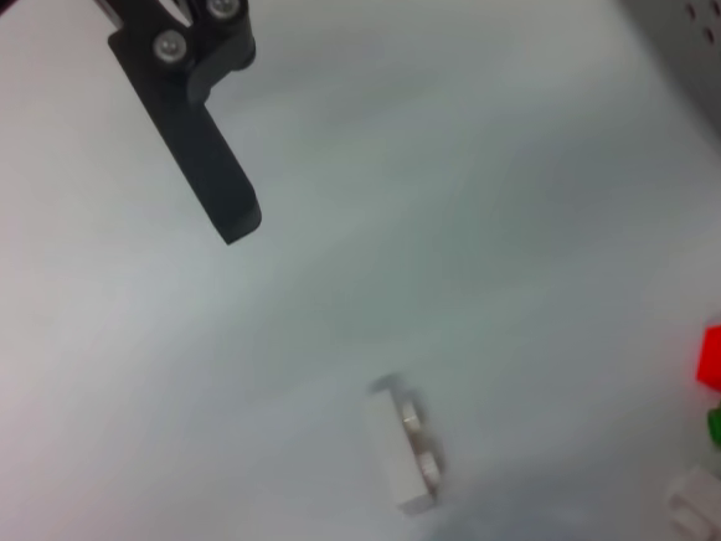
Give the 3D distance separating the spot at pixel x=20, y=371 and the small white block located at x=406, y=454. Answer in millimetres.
145 mm
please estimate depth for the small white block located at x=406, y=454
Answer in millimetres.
207 mm
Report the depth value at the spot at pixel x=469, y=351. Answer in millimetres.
229 mm
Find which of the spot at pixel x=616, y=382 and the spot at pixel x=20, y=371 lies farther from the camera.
The spot at pixel x=20, y=371
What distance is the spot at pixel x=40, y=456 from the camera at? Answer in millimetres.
250 mm
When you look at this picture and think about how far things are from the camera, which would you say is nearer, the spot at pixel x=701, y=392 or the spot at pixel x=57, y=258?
The spot at pixel x=701, y=392
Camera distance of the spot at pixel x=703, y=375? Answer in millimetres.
204 mm
